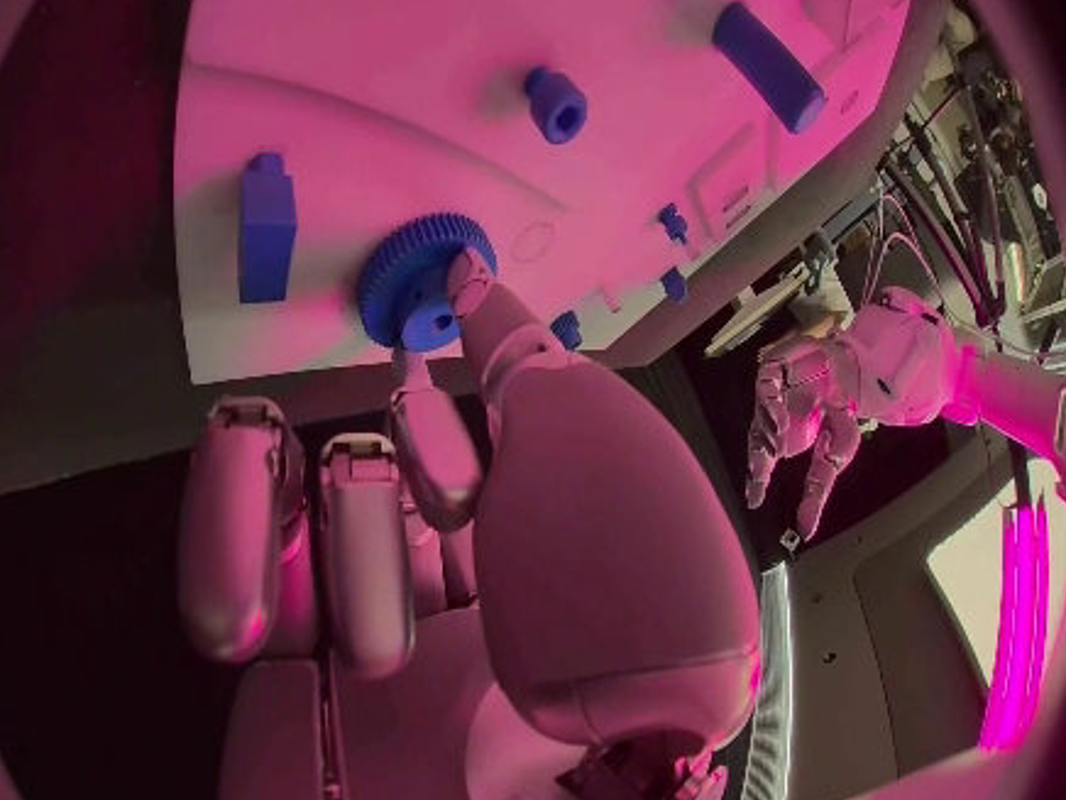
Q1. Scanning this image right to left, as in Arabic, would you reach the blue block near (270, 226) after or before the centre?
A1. After

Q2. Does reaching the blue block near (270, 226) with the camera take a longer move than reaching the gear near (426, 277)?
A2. No

